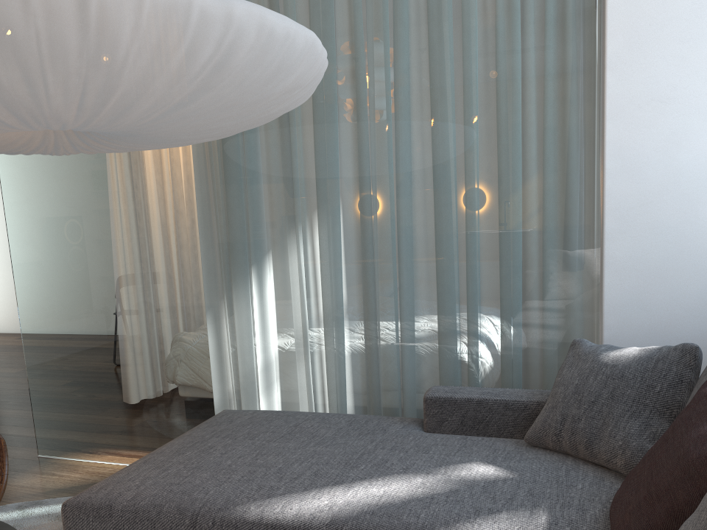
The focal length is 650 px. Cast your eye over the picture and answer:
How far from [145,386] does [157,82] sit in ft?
7.12

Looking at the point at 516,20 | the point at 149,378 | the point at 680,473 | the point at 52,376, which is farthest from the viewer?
the point at 52,376

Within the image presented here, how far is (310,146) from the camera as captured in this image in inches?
109

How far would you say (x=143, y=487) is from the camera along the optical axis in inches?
76.1

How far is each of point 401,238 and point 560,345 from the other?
2.48 ft

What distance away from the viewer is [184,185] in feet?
9.83

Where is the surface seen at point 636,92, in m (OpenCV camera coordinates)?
(0.99, -0.60, 2.34)

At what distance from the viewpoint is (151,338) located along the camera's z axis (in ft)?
10.3

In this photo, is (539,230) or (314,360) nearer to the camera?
(539,230)

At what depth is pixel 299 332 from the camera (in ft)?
9.42

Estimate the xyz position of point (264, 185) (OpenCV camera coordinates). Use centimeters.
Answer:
(-39, -34, 286)

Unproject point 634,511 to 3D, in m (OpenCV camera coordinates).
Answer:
(0.61, 0.53, 1.37)

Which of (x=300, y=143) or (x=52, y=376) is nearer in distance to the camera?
(x=300, y=143)

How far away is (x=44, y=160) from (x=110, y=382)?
114cm

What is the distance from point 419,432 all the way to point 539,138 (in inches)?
46.2

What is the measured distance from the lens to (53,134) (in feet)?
6.12

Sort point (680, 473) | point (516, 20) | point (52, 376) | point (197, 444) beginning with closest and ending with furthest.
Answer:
point (680, 473) < point (197, 444) < point (516, 20) < point (52, 376)

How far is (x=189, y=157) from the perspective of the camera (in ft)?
9.75

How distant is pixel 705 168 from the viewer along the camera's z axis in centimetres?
228

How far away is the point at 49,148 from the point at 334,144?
1.15 metres

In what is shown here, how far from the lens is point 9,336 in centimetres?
757

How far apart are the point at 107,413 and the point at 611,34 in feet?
9.27

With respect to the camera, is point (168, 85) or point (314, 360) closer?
point (168, 85)
